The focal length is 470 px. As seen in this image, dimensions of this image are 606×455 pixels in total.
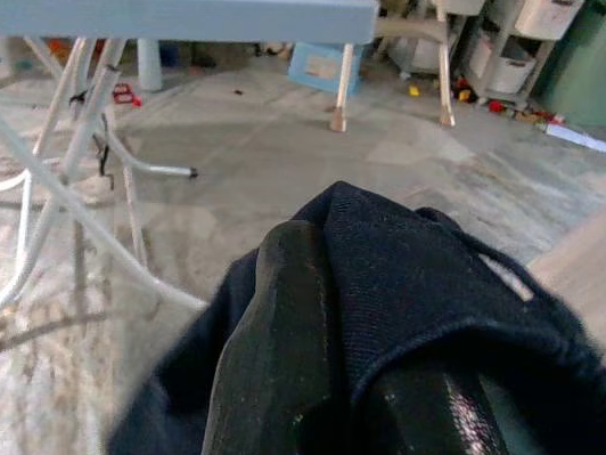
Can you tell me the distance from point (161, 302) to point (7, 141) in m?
0.48

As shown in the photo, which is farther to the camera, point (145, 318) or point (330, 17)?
point (145, 318)

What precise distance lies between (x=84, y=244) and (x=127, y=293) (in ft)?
0.61

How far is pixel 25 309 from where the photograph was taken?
37.60 inches

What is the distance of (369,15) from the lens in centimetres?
50.0

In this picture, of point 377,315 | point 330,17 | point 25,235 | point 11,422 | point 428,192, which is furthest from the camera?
point 428,192

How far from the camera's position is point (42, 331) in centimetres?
92.9

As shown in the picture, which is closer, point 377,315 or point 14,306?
point 377,315

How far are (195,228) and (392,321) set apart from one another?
1181mm

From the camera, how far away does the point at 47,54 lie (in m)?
0.93

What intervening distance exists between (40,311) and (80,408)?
242 millimetres

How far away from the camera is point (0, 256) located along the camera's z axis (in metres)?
1.04

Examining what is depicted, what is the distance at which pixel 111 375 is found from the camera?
0.89 m

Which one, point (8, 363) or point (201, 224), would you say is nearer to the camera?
point (8, 363)

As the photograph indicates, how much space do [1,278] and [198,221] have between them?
45.8 centimetres

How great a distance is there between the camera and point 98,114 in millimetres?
704

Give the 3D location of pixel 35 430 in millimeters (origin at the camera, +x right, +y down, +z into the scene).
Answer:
(-460, 349, 799)

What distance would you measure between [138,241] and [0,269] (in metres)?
0.31

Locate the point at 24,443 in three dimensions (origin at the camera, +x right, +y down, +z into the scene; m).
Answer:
(-0.470, 0.364, 0.784)

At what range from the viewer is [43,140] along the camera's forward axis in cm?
100.4

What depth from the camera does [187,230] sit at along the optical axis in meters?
1.19

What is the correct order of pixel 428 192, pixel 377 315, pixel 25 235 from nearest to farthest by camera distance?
pixel 377 315, pixel 25 235, pixel 428 192

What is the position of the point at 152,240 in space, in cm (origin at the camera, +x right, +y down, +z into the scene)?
(-37.6, 3.0, 115.2)
